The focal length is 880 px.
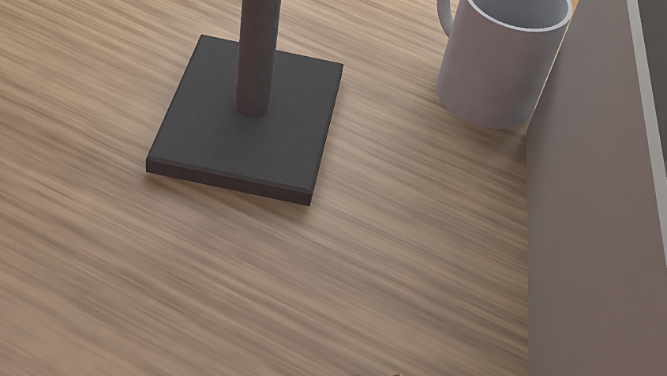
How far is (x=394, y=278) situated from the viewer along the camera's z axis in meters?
0.517

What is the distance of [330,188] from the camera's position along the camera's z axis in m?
0.560

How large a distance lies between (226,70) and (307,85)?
0.183ft

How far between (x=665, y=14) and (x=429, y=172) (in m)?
0.174

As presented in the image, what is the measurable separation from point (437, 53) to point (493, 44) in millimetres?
103

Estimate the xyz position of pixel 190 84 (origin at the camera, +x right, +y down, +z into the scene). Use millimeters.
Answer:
(-95, -68, 586)

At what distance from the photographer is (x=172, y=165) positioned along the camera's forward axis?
0.538 meters

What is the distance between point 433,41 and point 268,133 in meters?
0.182

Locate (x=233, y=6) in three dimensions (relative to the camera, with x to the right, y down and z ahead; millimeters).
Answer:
(-77, -138, 675)

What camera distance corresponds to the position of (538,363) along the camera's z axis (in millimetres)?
469

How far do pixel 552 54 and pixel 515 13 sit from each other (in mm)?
59

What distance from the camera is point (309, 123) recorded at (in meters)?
0.576

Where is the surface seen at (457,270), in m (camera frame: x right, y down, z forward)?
(0.074, 0.049, 0.528)

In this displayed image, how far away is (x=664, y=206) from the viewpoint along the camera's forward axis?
1.124 feet

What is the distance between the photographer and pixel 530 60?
57.7 centimetres

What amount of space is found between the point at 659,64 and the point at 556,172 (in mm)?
114

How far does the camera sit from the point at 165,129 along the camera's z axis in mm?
555

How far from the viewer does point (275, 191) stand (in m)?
0.540
